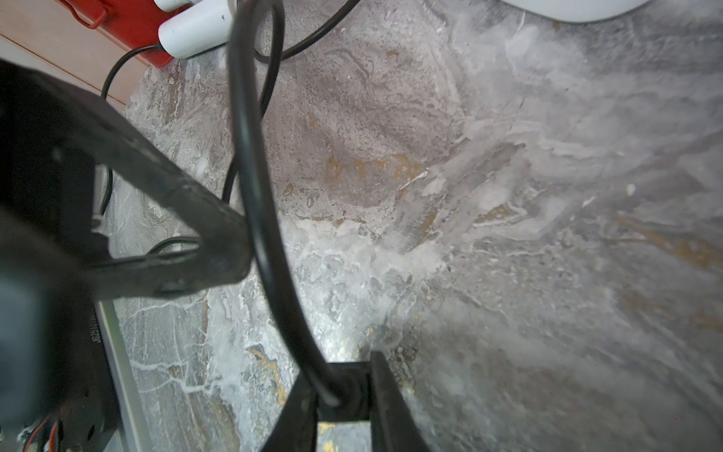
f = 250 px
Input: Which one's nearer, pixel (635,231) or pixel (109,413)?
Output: Pixel (635,231)
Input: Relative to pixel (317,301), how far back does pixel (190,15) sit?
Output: Approx. 4.0 inches
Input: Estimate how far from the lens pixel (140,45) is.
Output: Approx. 11.9 inches
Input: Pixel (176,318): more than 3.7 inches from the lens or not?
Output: Yes
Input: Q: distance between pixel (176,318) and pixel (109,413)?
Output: Approx. 3.2 inches
